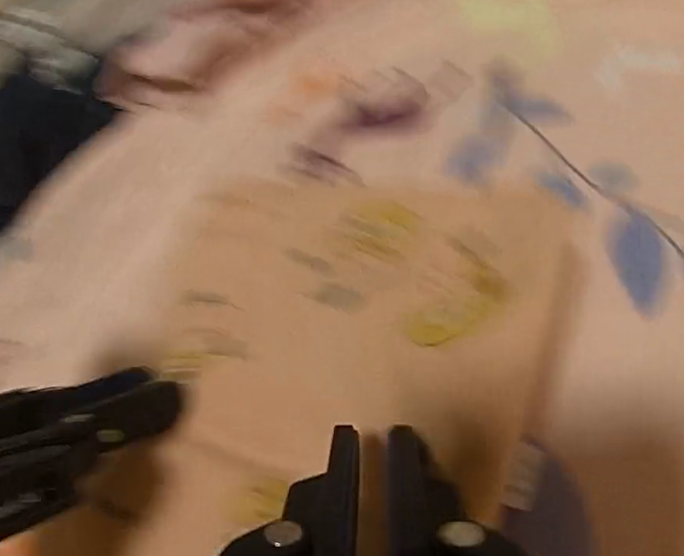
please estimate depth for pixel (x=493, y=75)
Looks like 0.244 m.
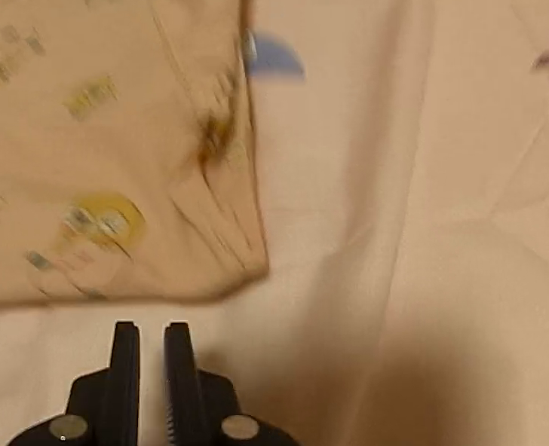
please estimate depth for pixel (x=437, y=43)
Looks like 0.196 m.
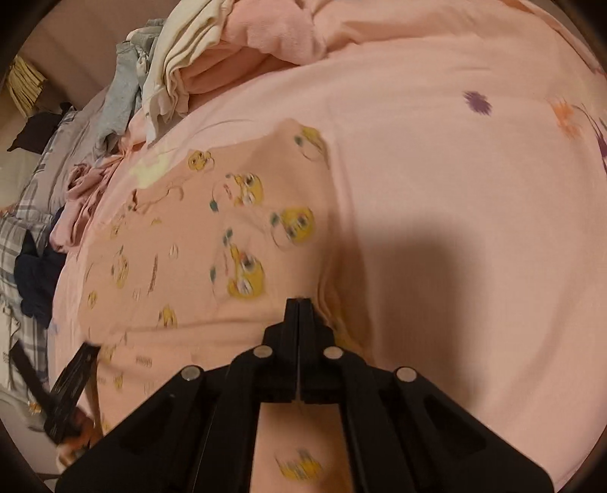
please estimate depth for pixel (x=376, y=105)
Looks like 0.151 m.
